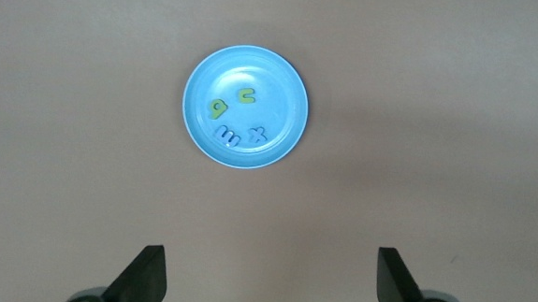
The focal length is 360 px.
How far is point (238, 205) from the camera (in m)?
0.637
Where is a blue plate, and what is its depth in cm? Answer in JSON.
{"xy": [272, 81], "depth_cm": 59.6}
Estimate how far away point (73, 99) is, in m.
0.588
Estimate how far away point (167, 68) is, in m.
0.588
